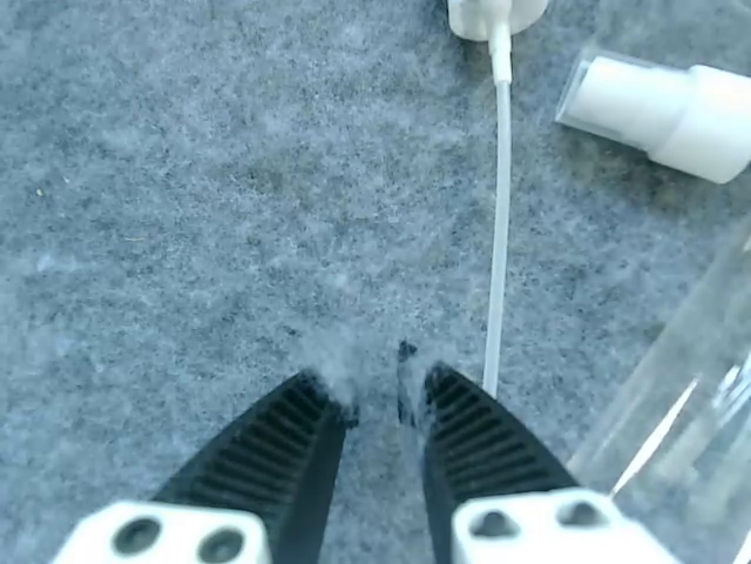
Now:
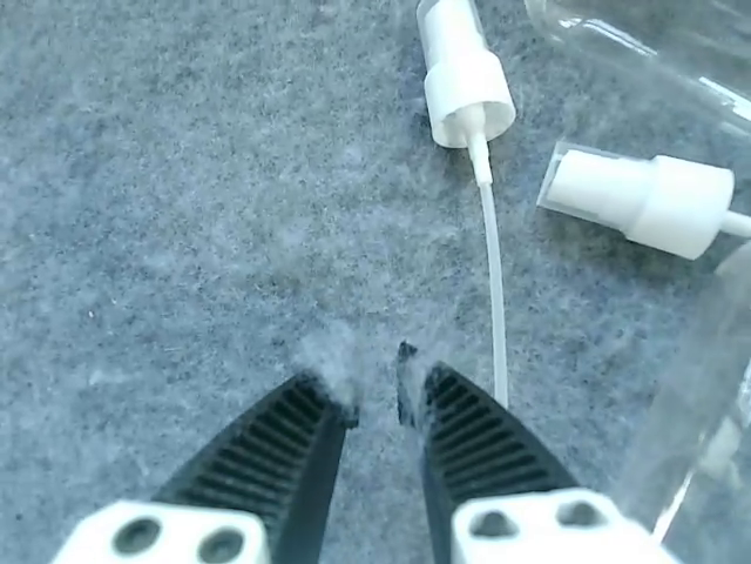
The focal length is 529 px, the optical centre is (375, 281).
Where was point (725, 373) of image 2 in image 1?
[726, 313]
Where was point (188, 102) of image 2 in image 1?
out of view
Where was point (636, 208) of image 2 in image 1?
[668, 126]
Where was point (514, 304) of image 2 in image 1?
[516, 223]
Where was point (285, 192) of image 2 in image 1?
[272, 72]
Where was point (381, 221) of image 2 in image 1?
[379, 117]
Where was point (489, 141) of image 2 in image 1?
[512, 35]
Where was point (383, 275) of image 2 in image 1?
[376, 178]
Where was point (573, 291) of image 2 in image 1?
[580, 215]
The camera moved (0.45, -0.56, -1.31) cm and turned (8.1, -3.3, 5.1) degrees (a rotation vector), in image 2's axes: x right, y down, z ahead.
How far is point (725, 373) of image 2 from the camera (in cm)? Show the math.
Match in image 1: (726, 313)
Lens distortion: small
With the camera's turn undone = (726, 313) rotated by (-8.1, 3.3, -5.1) degrees = (782, 357)
Shift in x = 782 - 725 = 57 px
Pixels from centre = 782 - 375 = 407 px
Depth = (focal length × move right - pixels from centre × move ahead) / shift = (529 × 0.45 - 407 × (-1.31)) / 57 = (238.05 - (-533.17)) / 57 = 771.22 / 57 = 13.5 cm
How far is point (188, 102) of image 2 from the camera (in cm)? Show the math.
Match in image 1: out of view, so can't triangulate
Estimated depth ≈ 17.9 cm
